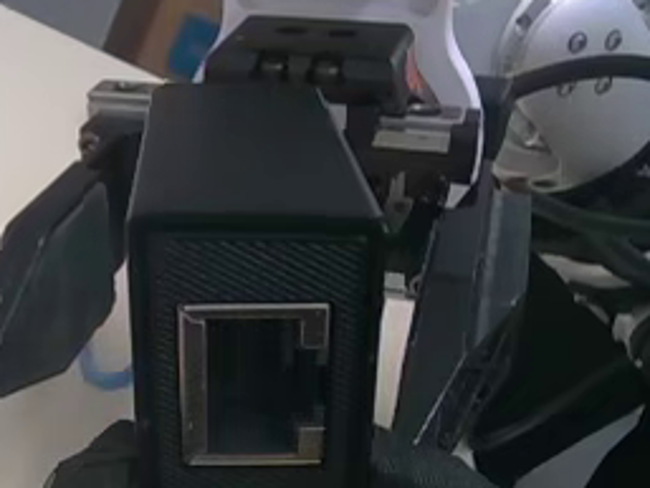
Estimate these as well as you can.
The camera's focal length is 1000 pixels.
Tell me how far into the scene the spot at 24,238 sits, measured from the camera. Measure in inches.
6
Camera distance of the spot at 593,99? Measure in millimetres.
309
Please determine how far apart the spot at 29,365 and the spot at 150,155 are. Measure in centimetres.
6
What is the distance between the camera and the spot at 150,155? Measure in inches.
4
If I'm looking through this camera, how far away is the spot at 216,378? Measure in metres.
0.08
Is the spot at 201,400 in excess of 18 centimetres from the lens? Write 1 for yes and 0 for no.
0
